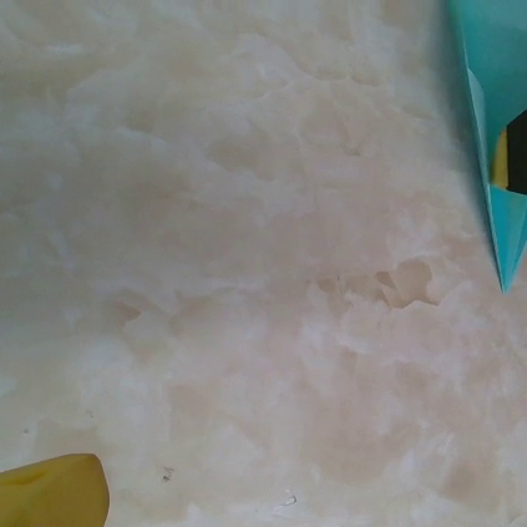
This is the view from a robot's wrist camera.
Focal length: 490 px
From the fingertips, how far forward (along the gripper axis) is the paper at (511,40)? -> 0.270 meters.
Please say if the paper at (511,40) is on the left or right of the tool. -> Right.
